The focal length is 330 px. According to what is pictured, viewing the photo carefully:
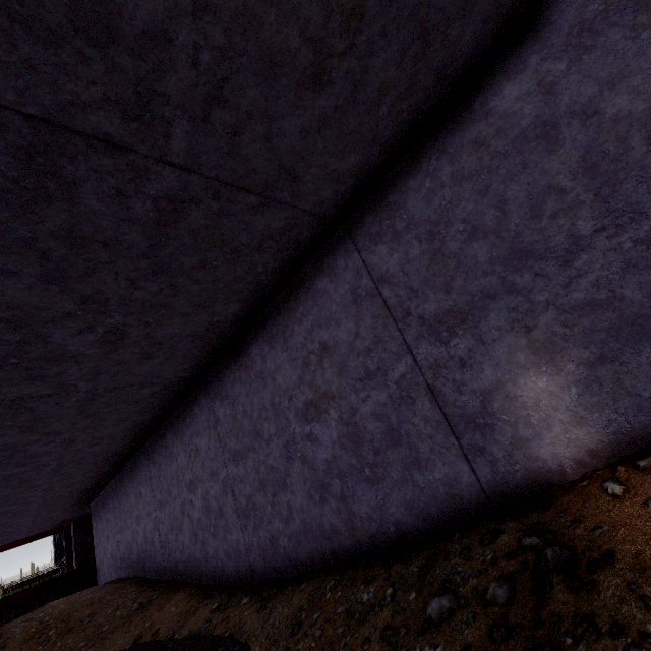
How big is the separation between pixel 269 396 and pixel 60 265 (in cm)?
276

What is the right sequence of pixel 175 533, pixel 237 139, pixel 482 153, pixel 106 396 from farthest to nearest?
pixel 175 533, pixel 106 396, pixel 482 153, pixel 237 139

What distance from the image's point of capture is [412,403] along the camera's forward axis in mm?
2982

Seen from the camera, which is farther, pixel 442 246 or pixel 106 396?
pixel 106 396

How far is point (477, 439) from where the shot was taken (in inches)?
101

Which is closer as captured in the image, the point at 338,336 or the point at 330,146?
the point at 330,146

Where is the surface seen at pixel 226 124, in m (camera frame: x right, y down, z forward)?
(-0.67, -1.36, 2.21)

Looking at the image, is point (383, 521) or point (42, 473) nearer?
point (383, 521)

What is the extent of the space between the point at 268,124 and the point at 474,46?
162 centimetres

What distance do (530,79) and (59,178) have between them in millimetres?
3306

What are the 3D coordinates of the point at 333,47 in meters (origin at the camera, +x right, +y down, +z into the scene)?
(0.05, -1.75, 2.04)

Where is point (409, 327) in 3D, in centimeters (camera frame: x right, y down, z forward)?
(78, 1, 301)

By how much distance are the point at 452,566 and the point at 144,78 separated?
361 cm

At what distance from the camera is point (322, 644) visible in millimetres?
2572

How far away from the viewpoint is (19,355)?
3496mm

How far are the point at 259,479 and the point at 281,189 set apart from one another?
3920 mm

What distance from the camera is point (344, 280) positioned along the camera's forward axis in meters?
3.58

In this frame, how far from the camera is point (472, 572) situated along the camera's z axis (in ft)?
6.78

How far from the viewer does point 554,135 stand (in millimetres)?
2230

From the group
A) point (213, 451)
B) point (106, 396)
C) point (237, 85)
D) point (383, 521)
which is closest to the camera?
point (237, 85)

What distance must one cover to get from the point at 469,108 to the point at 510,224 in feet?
3.45

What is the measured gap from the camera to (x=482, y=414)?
8.36 feet

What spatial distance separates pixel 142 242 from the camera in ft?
9.21
